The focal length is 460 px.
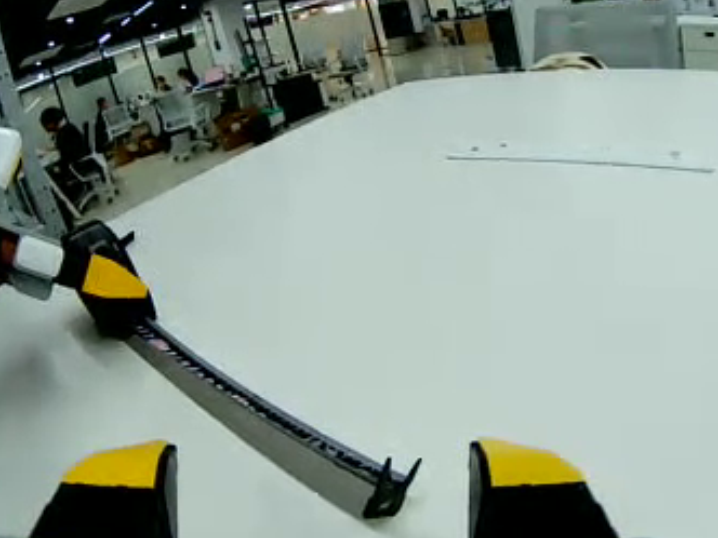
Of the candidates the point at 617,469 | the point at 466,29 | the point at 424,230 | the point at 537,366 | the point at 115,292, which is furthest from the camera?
the point at 466,29

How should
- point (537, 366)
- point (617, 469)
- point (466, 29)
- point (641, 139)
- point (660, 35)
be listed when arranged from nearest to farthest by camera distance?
point (617, 469)
point (537, 366)
point (641, 139)
point (660, 35)
point (466, 29)

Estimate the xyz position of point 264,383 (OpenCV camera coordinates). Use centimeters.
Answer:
(-5.0, 6.3, 24.1)

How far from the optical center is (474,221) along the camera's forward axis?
0.351 m

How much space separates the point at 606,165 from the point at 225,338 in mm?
371

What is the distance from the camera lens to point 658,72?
2.326 feet

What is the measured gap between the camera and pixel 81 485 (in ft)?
0.254

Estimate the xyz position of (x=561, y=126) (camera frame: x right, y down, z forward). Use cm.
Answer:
(25.9, -17.4, 51.9)

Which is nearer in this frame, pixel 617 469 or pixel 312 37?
pixel 617 469

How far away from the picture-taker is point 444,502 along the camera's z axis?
157mm

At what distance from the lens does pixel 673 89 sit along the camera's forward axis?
58.0 centimetres

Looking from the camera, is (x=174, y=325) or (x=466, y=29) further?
(x=466, y=29)

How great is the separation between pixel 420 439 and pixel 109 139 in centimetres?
598.0

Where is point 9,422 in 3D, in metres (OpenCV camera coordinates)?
(-0.240, 0.115, 0.238)

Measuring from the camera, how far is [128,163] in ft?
17.380

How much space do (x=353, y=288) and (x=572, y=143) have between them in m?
0.320

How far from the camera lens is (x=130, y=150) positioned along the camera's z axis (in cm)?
519.9

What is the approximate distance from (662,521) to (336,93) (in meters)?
5.517

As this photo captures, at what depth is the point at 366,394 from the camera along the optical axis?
218 millimetres

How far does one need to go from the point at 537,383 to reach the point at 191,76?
236.40 inches

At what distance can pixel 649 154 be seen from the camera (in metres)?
0.383

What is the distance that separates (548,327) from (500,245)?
0.321ft
